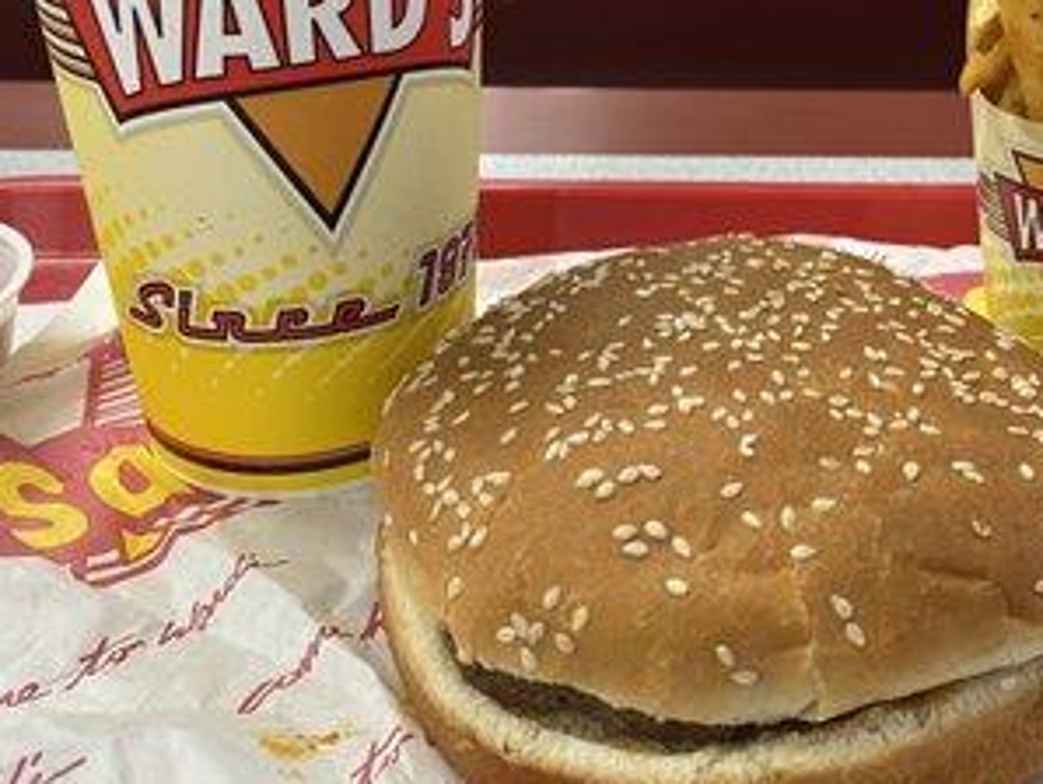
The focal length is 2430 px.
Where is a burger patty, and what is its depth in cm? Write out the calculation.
Location: (607, 715)
Edge pixels: (460, 670), (796, 729)
Size in pixels = √((796 − 460)² + (729 − 670)²) = 341 px
Physical size ≈ 5.1 cm
Distance = focal length × physical size / size in pixels = 2430 × 5.1 / 341 = 36.3 cm
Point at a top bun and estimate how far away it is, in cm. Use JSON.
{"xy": [761, 484], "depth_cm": 37.1}
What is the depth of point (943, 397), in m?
0.394
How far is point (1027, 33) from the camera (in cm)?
42.3
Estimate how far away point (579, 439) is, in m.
0.383
